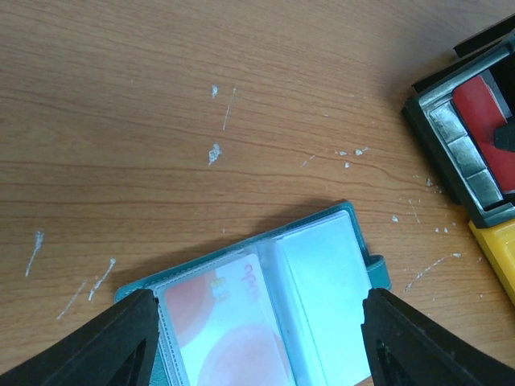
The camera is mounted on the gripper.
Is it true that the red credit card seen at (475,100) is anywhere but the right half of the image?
no
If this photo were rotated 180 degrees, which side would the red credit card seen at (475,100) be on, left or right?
left
